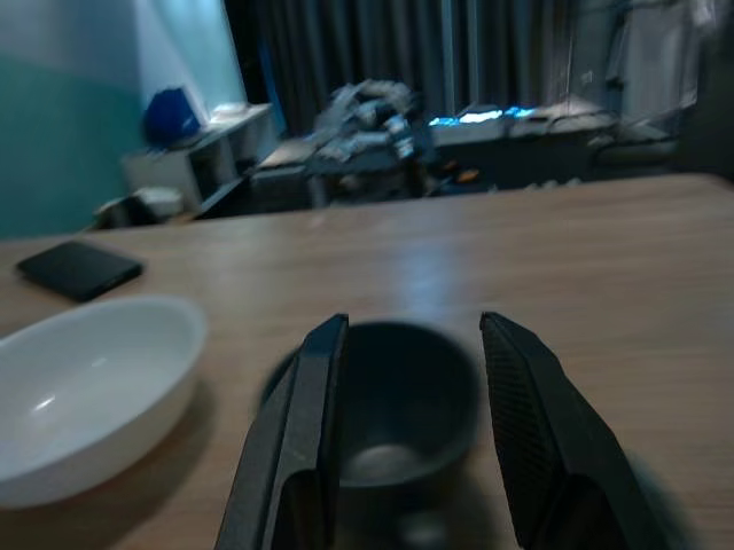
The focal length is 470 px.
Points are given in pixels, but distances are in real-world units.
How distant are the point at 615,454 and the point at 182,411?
228 mm

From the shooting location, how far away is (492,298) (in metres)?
0.336

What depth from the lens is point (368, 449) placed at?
9.03 inches

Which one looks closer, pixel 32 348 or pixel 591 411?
pixel 591 411

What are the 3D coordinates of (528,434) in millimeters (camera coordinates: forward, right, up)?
(77, 26, -26)

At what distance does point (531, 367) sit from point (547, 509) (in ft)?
0.072

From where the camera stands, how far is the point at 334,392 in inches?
3.00

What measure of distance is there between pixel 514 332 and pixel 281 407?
0.153ft

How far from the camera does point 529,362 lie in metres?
0.082

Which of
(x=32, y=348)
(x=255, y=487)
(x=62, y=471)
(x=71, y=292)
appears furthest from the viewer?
(x=71, y=292)

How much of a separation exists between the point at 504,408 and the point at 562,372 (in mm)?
15

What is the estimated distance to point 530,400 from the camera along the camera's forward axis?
7.6 cm

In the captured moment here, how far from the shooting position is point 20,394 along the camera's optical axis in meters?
0.276

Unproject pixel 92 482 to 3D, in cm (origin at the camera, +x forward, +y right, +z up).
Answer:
(21.0, -12.2, -9.3)

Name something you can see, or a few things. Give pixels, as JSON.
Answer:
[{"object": "dark bowl", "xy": [384, 414]}]

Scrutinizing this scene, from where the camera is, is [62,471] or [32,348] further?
[32,348]

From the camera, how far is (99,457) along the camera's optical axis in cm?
20.2

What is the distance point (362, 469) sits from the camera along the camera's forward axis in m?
0.222
